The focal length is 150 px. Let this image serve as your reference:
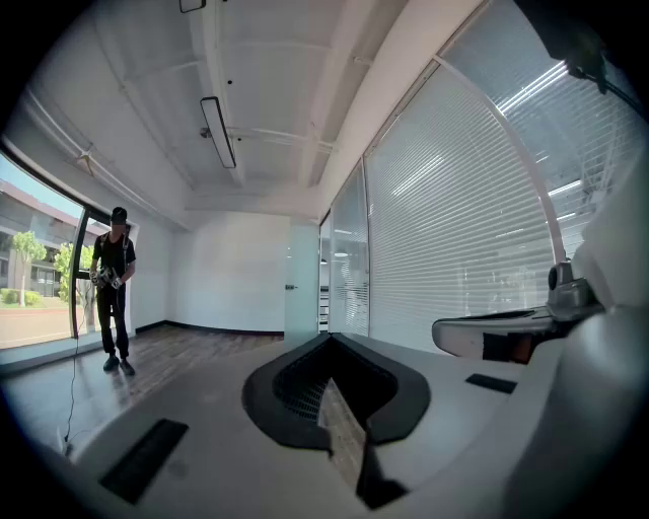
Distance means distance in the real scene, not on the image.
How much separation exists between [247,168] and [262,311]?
300.1cm

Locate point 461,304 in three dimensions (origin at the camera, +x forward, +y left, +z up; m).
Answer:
(0.505, -0.561, -0.191)

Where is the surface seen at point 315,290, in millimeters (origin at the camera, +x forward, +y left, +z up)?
(2968, 224, -623)

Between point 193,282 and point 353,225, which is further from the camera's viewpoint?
point 193,282

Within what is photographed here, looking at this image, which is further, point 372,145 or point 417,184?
point 372,145

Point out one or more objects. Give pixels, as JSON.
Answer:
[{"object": "glass door", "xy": [301, 280]}]

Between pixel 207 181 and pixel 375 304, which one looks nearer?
pixel 375 304

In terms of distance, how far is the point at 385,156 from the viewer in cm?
105.0

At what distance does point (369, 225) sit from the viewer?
4.150ft

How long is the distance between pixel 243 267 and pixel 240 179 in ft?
6.164

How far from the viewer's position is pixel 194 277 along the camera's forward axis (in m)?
2.478

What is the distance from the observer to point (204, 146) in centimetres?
189.8

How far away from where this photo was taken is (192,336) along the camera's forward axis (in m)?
2.041

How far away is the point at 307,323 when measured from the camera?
2664 mm

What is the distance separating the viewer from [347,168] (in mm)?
1791

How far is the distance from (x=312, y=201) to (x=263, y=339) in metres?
3.143

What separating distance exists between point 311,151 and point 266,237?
74.60 inches

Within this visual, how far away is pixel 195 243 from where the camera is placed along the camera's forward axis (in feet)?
8.416
